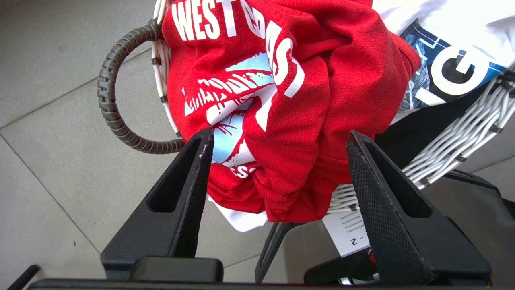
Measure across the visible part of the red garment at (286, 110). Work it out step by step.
Real size ≈ 18.4 cm
Edges: (171, 110), (396, 110)
Size in pixels = 396 - 171 = 225 px
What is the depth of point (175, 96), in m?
0.233
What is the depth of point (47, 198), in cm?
66.8
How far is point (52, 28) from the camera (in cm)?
53.4
